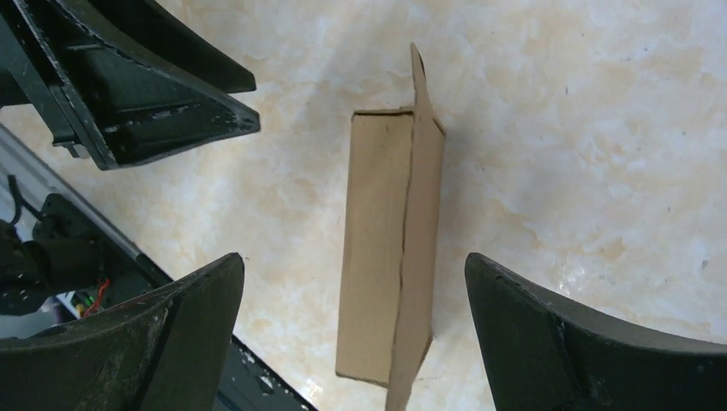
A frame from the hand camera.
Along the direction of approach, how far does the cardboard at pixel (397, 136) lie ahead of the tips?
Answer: 10.2 cm
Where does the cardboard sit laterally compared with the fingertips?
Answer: 2.5 cm right
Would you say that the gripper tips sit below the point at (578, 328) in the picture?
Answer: no
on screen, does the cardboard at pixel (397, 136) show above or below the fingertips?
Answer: above
